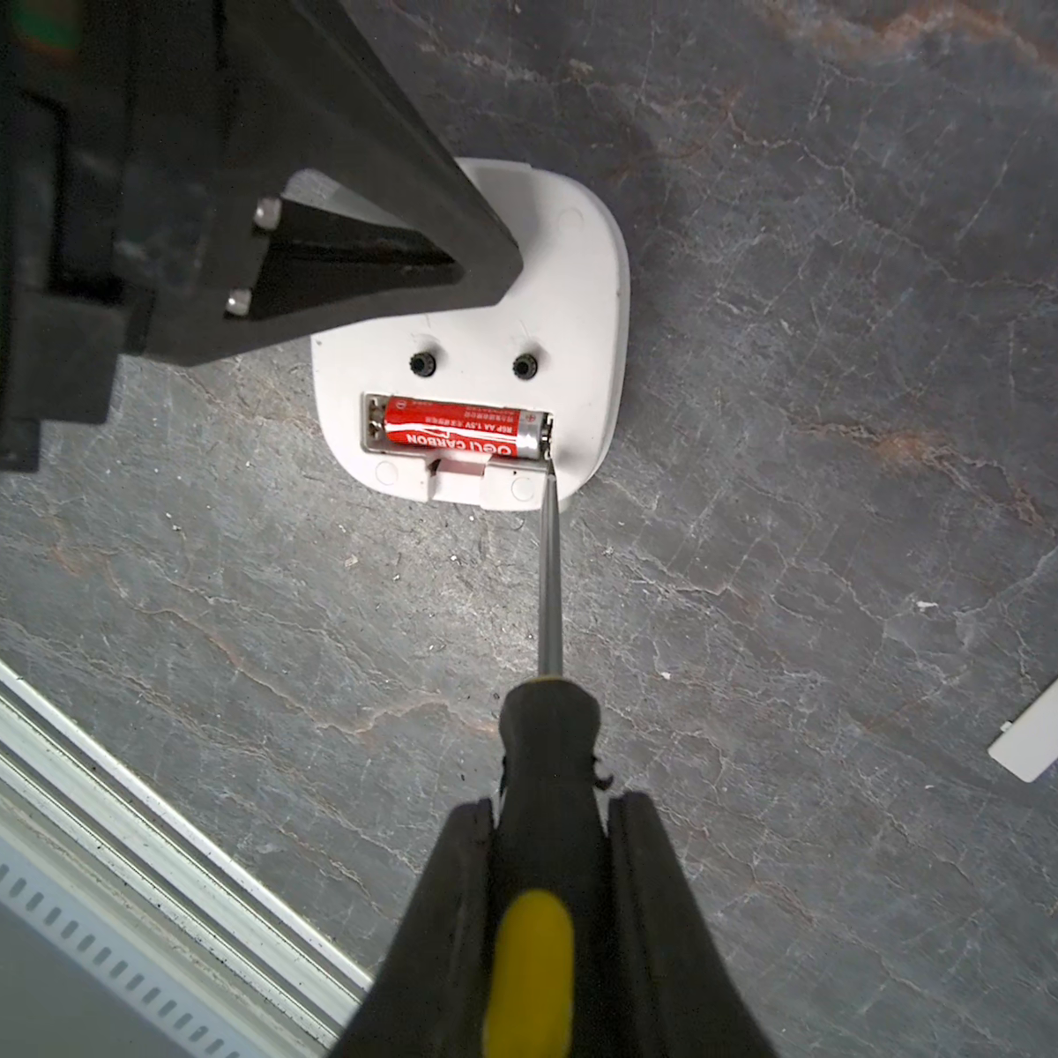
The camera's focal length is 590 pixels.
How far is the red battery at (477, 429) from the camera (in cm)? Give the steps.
Physical size ≈ 5.4 cm
Opposite edges: (371, 419), (547, 436)
Size in pixels = √((547 - 371)² + (436 - 419)²) = 177 px
Depth = focal length · physical size / size in pixels = 590 · 5.4 / 177 = 18.0 cm
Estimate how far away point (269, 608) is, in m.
0.24
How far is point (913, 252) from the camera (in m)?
0.18
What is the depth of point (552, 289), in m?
0.16
